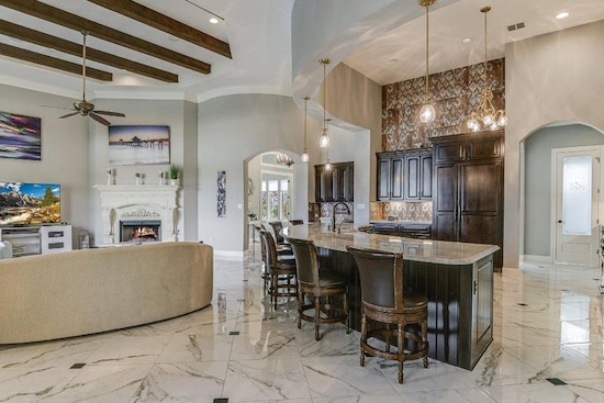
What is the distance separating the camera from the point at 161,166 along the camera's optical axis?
862 cm

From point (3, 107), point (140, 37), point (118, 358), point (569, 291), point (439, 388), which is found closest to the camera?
point (439, 388)

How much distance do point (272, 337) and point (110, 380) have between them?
1434 mm

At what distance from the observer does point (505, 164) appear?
633cm

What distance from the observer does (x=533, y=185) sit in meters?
7.68

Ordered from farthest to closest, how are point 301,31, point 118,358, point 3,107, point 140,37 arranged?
point 3,107
point 140,37
point 301,31
point 118,358

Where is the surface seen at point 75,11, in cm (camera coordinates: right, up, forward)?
(-347, 290, 533)

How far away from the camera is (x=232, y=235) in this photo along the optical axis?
8.40 meters

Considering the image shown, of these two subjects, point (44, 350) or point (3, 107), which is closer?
point (44, 350)

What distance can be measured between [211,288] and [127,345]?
4.43 feet

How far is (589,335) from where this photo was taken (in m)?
3.53

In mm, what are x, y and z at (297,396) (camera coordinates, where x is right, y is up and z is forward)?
(-36, -1335, 2369)

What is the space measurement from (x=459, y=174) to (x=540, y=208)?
240 cm

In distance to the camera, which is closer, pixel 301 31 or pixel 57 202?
pixel 301 31

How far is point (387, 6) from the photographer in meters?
2.78

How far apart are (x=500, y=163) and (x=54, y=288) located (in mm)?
6859

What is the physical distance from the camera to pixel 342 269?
3851 millimetres

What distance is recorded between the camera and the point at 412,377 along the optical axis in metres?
2.65

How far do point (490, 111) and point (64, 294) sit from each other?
18.6ft

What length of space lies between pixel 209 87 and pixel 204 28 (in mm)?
2605

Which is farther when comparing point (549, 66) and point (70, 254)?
point (549, 66)

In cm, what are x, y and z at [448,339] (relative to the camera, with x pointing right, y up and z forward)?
(119, -113, 286)

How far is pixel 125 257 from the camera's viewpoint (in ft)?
11.9
